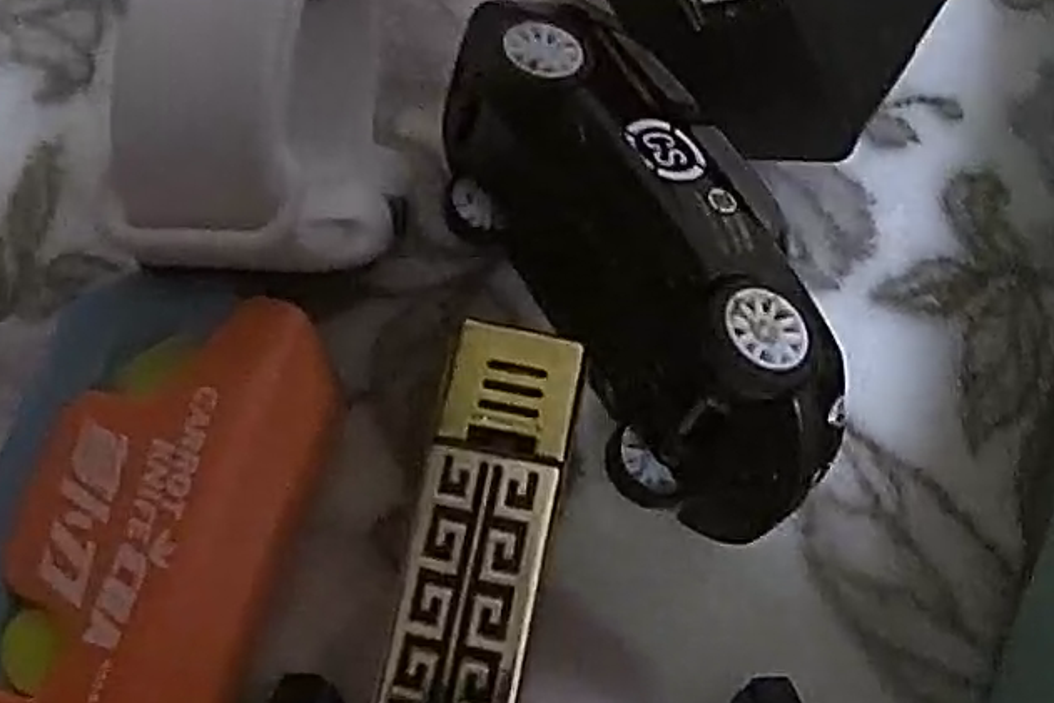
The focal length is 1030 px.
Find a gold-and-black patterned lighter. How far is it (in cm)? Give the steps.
Position in the image: (491, 478)
Endpoints: (386, 661), (517, 688)
Size in pixels = √((517 − 386)² + (688 − 661)²) = 134 px
Real size ≈ 1.4 cm
Distance from the camera = focal length × real size / size in pixels = 1030 × 1.4 / 134 = 10.8 cm
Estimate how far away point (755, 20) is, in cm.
12.2
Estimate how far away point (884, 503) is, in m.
0.132
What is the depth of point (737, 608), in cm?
12.8
